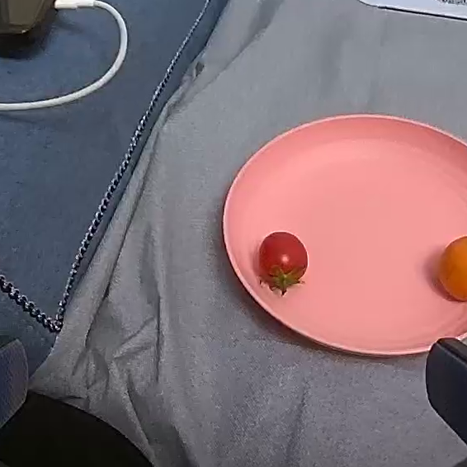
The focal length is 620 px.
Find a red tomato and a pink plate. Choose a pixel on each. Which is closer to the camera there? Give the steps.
Red tomato: pixel (280, 252), depth ~ 36.9 cm
Pink plate: pixel (372, 195), depth ~ 41.9 cm
Compare the depths: 36.9 < 41.9
Closer: red tomato
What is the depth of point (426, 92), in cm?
50.4
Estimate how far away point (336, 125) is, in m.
0.447
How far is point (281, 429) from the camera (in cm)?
31.8
